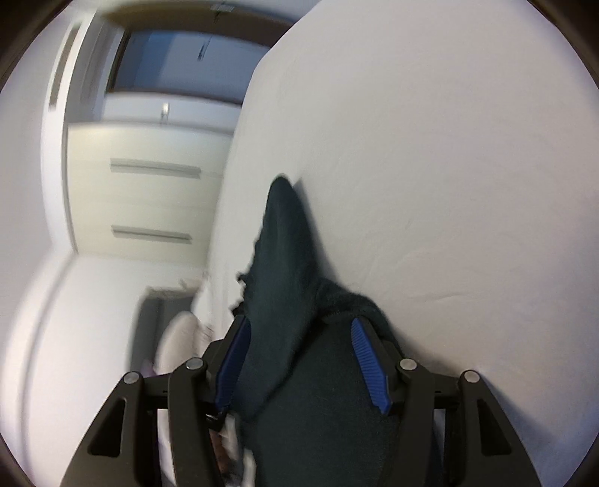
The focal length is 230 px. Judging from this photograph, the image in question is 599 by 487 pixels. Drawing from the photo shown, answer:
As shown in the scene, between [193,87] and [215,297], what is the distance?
3240 mm

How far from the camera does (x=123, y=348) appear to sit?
1.663m

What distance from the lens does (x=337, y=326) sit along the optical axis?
0.496ft

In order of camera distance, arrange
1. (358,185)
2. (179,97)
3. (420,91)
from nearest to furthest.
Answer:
(420,91) → (358,185) → (179,97)

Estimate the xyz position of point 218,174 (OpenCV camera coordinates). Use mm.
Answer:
(-939, -966, 2366)

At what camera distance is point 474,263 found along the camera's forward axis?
7.4 centimetres

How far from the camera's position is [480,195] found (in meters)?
0.071

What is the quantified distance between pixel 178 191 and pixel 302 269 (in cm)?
266.8

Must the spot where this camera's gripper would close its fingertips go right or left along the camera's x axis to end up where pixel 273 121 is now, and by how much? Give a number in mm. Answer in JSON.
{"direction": "left", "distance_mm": 52}

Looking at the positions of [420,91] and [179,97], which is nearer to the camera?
[420,91]

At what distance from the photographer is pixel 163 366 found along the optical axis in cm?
88.2

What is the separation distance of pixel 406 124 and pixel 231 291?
0.601 m

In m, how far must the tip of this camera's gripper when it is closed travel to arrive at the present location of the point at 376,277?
0.051

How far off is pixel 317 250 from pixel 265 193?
0.213 m

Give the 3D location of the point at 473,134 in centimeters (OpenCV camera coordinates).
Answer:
(7.6, -5.6, 6.8)

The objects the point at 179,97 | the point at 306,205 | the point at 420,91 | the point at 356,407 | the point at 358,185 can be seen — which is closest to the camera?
the point at 420,91

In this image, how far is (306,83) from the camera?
9.45 inches

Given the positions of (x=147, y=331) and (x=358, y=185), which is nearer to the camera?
(x=358, y=185)

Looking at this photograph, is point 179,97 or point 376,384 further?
point 179,97

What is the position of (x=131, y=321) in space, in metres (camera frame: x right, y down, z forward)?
(-1.835, 0.676, 1.936)

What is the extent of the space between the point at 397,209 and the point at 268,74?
0.655 metres

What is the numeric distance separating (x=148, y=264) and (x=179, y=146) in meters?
1.613

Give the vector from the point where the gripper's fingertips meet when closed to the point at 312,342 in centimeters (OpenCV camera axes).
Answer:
(0.8, 2.9, 4.4)

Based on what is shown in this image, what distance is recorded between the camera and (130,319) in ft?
6.389

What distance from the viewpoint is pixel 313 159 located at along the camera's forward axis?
21.6cm

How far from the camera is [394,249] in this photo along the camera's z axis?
0.119m

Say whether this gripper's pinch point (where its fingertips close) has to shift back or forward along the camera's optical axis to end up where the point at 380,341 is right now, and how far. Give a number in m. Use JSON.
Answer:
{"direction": "back", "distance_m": 0.032}
